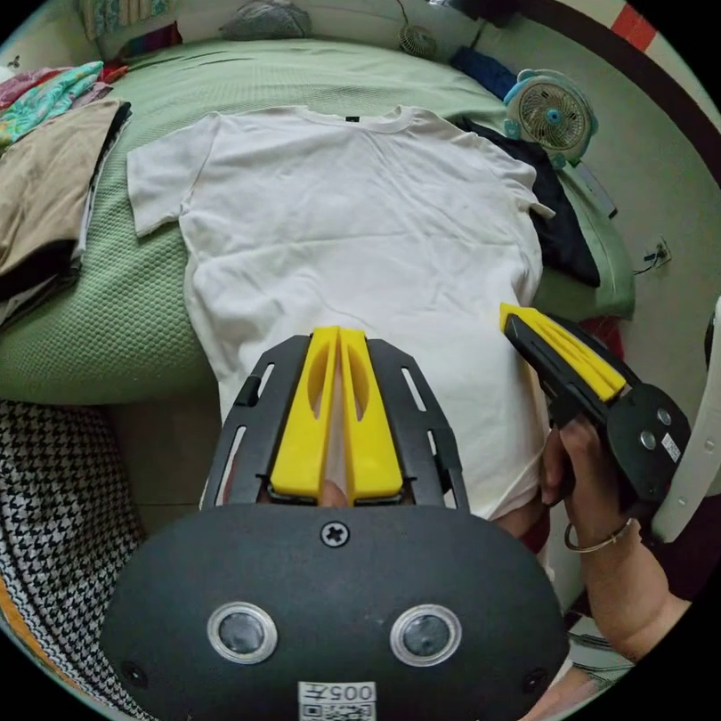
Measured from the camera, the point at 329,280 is 7.9in away.
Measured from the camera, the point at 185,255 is 6.9in away.
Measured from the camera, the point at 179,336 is 6.9in away.
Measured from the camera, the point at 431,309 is 8.0in away.
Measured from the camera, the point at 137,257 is 6.2in away.
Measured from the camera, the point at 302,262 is 7.7in away.
